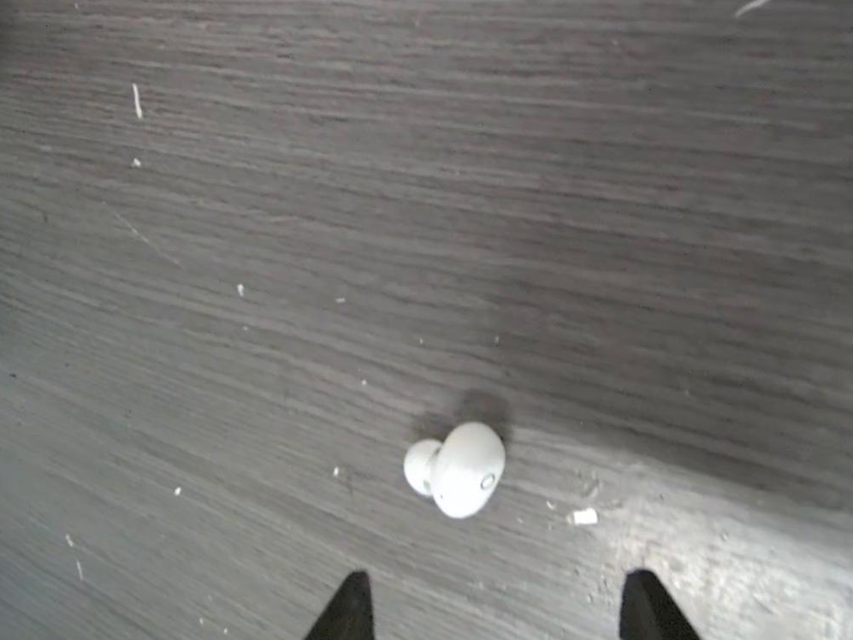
The white earbud at <456, 467> is located 40 mm from the end effector's fingertips.
